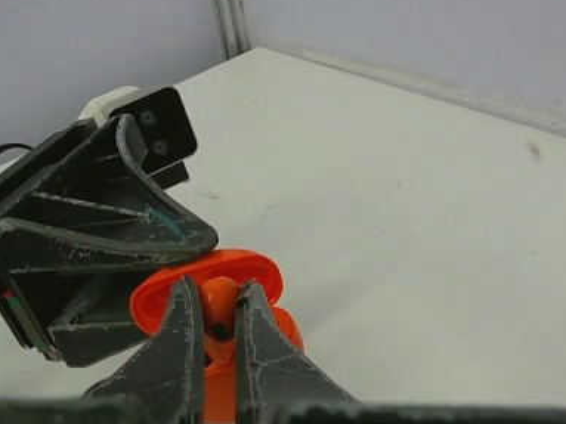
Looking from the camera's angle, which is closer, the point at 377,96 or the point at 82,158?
the point at 82,158

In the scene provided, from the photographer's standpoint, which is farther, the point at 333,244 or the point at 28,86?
the point at 28,86

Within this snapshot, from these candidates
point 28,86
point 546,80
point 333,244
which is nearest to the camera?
point 333,244

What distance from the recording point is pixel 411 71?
2.129 ft

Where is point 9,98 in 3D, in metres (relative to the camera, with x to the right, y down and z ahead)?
(-0.342, -0.143, 0.696)

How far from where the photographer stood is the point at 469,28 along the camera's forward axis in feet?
1.86

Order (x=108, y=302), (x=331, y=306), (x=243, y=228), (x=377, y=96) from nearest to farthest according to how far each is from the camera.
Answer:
(x=108, y=302)
(x=331, y=306)
(x=243, y=228)
(x=377, y=96)

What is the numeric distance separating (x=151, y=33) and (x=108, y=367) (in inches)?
20.96

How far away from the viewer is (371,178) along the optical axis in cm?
53.4

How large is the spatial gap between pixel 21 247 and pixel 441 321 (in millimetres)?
284

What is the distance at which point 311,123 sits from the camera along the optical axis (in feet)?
2.08

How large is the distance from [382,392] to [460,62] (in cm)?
37.3

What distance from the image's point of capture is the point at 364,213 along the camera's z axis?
1.618 ft

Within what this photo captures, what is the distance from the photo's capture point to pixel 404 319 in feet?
1.29

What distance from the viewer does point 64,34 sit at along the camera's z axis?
0.71m

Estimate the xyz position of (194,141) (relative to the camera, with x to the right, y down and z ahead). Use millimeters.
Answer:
(-49, -39, 318)

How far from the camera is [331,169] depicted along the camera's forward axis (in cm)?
55.5

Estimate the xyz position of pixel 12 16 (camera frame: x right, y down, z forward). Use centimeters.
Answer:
(-32.2, -23.3, 66.3)

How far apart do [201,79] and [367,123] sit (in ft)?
0.90

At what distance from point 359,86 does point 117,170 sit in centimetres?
49.6

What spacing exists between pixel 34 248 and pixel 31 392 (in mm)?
241

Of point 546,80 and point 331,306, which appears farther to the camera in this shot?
point 546,80

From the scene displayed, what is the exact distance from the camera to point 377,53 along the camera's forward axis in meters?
0.67
